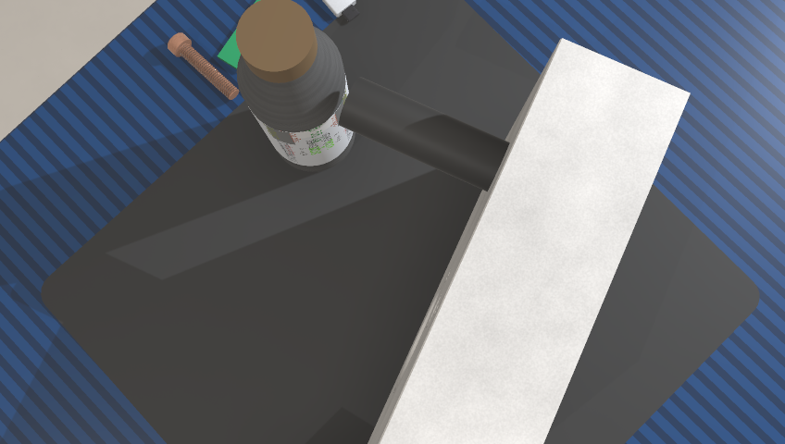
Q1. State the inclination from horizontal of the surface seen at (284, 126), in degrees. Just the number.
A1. 88

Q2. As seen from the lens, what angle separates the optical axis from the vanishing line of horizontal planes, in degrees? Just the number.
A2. 81

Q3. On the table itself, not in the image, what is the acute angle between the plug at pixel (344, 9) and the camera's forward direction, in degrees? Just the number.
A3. 37

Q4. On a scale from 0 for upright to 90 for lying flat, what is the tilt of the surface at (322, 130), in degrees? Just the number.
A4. 0

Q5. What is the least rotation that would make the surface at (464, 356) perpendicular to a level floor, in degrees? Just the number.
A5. 90

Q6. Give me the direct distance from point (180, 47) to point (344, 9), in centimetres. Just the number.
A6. 9.5

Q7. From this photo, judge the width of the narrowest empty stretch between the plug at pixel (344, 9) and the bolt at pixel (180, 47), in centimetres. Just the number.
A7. 7.0

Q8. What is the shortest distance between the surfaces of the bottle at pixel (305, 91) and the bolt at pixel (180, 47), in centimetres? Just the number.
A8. 2.4

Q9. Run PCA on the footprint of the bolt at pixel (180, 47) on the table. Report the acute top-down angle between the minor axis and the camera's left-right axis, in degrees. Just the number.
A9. 45

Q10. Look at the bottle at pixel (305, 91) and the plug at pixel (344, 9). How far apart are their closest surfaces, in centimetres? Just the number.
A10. 4.3

